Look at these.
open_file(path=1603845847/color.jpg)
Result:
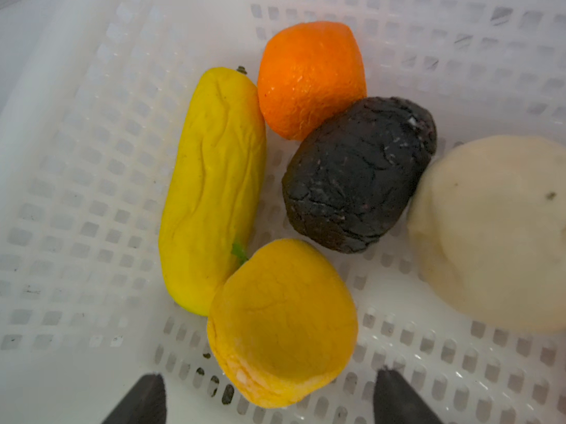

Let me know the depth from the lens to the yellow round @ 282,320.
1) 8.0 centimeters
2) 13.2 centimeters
2
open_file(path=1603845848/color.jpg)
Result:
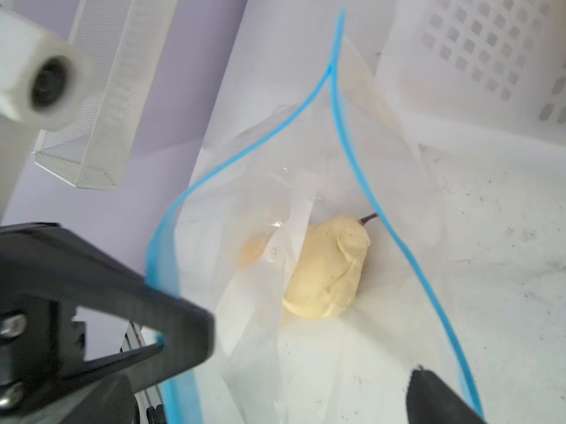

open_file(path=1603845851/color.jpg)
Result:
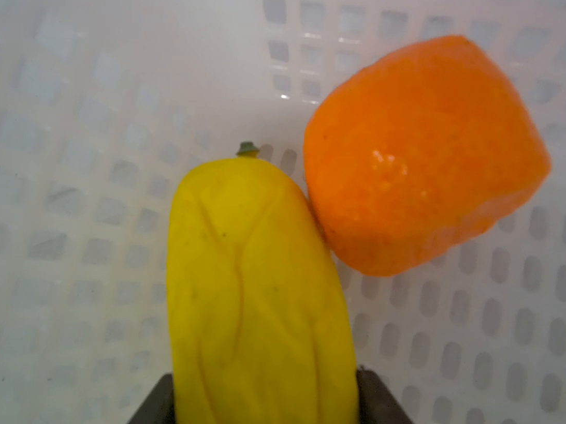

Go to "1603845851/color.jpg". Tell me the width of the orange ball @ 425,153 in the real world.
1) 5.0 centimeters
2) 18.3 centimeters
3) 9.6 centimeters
1
